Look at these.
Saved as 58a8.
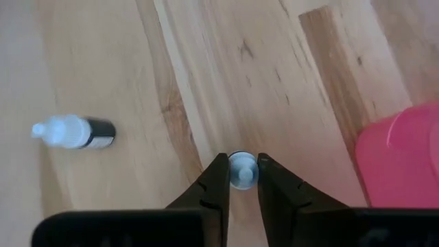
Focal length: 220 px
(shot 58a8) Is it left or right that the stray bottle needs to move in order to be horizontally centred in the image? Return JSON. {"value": "right"}
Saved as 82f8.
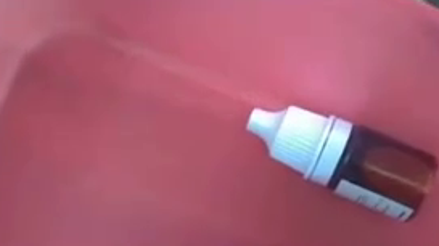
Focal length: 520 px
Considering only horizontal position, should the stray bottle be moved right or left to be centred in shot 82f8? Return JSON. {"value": "left"}
